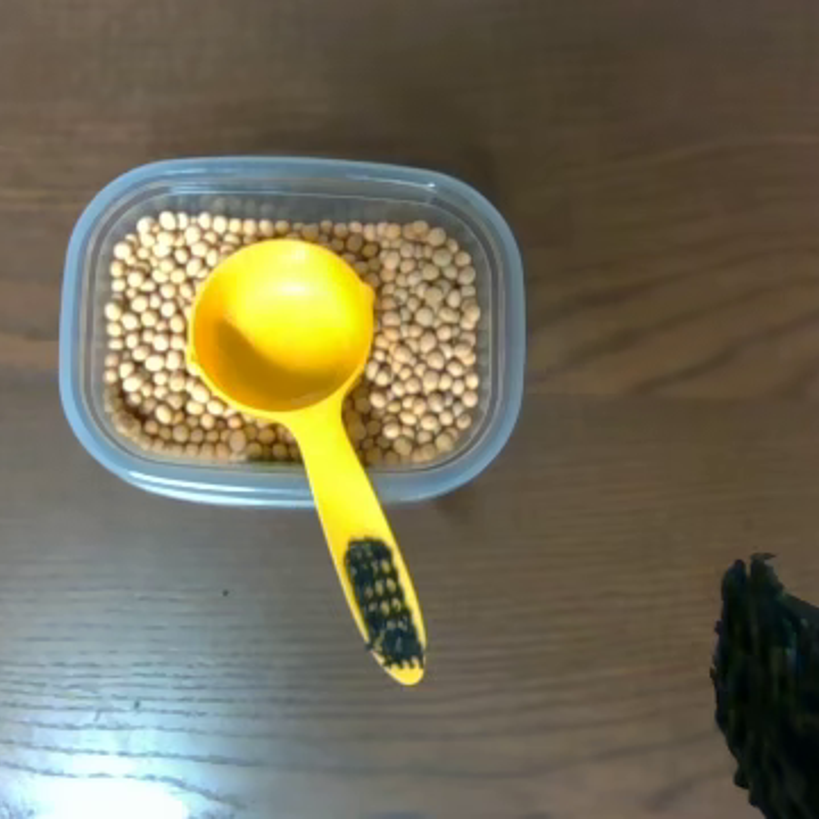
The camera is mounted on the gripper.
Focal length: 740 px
Looking down the gripper's axis, how far ahead of the tips is the bright yellow scoop at <280, 331>?
7.3 inches
Does the bright yellow scoop at <280, 331> lie on the left-hand or right-hand side of the gripper?
Left
